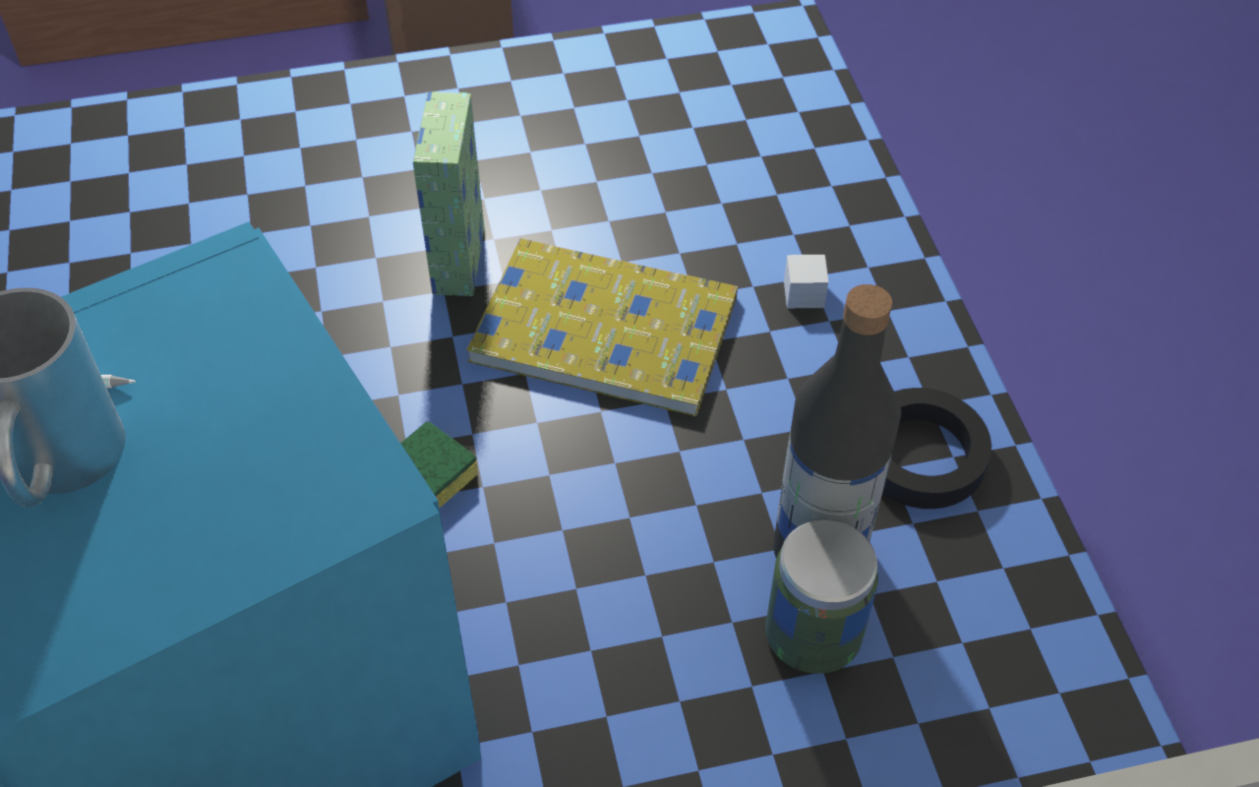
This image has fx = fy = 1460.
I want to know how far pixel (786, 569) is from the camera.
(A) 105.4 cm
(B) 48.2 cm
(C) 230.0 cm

A

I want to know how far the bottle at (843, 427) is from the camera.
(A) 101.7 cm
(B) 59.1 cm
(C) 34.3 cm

A

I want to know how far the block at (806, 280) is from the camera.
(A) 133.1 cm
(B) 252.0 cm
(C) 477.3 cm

A

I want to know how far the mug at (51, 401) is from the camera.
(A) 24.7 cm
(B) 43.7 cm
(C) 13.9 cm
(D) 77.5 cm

D

